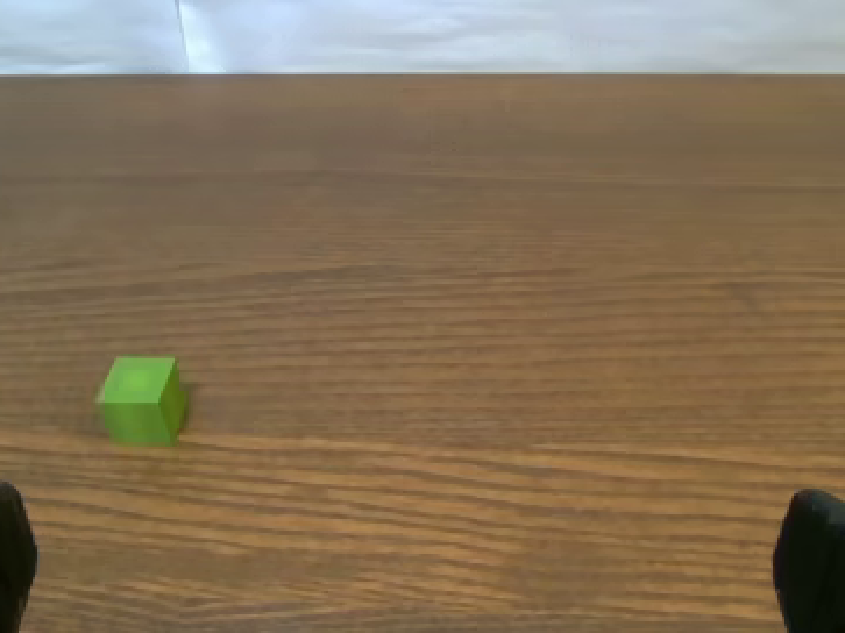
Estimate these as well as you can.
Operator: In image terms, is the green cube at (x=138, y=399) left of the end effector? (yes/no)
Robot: Yes.
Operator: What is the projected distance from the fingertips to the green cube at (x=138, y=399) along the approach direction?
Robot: Approximately 18cm.
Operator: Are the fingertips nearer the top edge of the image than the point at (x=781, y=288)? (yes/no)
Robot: No.
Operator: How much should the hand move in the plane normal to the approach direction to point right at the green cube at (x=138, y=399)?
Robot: 11cm to the left, then 11cm down.
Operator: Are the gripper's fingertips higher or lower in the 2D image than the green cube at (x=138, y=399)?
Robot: Lower.
